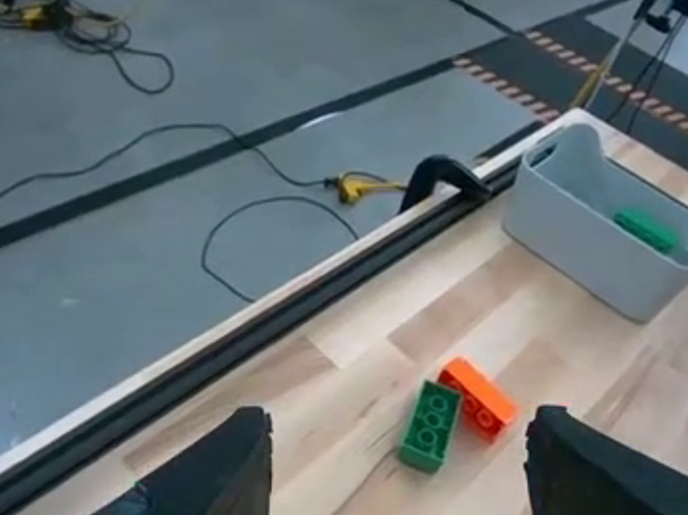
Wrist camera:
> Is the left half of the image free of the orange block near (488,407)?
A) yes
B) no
A
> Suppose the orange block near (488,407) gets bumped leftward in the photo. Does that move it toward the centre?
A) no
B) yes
B
